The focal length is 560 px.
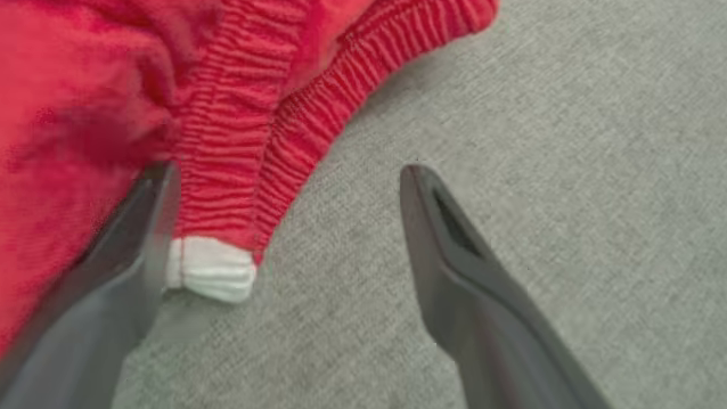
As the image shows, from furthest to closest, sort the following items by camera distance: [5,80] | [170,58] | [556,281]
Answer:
[556,281] > [170,58] > [5,80]

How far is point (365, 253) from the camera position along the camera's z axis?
136 millimetres

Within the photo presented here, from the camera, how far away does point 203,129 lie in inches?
3.81

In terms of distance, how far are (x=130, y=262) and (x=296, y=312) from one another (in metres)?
0.06

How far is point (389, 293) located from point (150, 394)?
57 millimetres

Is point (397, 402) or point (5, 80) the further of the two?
point (397, 402)

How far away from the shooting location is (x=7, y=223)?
0.07 metres

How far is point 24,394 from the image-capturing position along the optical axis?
0.190ft

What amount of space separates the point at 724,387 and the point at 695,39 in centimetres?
13.7

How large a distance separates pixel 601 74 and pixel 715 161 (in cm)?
4.6

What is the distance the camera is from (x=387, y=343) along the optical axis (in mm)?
129

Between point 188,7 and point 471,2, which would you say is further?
point 471,2

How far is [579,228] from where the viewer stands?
0.540 feet

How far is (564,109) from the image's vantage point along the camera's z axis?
0.18 meters

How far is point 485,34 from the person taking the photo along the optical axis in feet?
0.61

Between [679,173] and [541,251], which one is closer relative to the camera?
[541,251]

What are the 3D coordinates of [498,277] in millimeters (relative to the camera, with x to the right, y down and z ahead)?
(18, 10, 81)

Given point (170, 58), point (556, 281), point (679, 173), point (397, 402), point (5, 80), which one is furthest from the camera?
point (679, 173)

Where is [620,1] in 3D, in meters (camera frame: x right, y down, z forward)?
(0.099, -0.079, 0.226)

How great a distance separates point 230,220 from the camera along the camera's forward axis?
10.7cm

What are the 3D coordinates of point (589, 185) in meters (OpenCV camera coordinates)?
(0.065, -0.006, 0.173)

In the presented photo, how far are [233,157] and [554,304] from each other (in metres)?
0.09

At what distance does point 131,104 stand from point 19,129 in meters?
0.02
